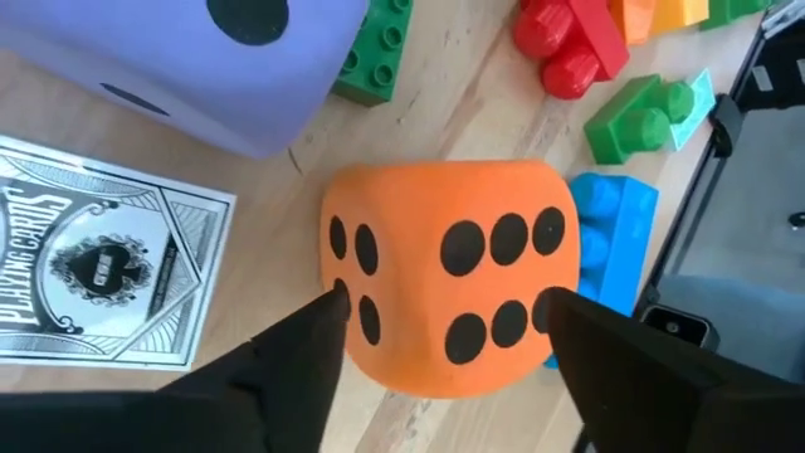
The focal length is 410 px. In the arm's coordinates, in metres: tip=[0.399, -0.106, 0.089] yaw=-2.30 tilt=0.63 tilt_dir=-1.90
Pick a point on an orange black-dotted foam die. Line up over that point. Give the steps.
Orange black-dotted foam die: at (448, 234)
Going straight down, the gripper lands at: (405, 287)
Error right in the image ≈ 0.011 m
Error up in the image ≈ 0.016 m
Image right, in the arm's axes = (cos(yaw), sin(yaw)) = (cos(-2.30), sin(-2.30)) = (-0.666, -0.746)
Image up, in the arm's axes = (-sin(yaw), cos(yaw)) = (0.746, -0.666)
Move = error right × image right + error up × image up = 0.011 × (-0.666, -0.746) + 0.016 × (0.746, -0.666) = (0.005, -0.019) m
Goal = tip + move = (0.399, -0.106) + (0.005, -0.019) = (0.404, -0.125) m
Distance to move = √(0.005² + (-0.019)²) = 0.01965 m
Lined up to begin with (within 0.02 m)? 0.01965 < 0.02, so yes
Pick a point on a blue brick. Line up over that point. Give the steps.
Blue brick: at (616, 200)
Going straight down, the gripper lands at: (405, 287)
Error right in the image ≈ 0.168 m
Error up in the image ≈ 0.022 m
Image right, in the arm's axes = (cos(yaw), sin(yaw)) = (cos(-2.30), sin(-2.30)) = (-0.666, -0.746)
Image up, in the arm's axes = (-sin(yaw), cos(yaw)) = (0.746, -0.666)
Move = error right × image right + error up × image up = 0.168 × (-0.666, -0.746) + 0.022 × (0.746, -0.666) = (-0.095, -0.140) m
Goal = tip + move = (0.399, -0.106) + (-0.095, -0.140) = (0.304, -0.246) m
Distance to move = √((-0.095)² + (-0.140)²) = 0.169 m
Lined up to begin with (within 0.02 m)? 0.169 ≥ 0.02, so no
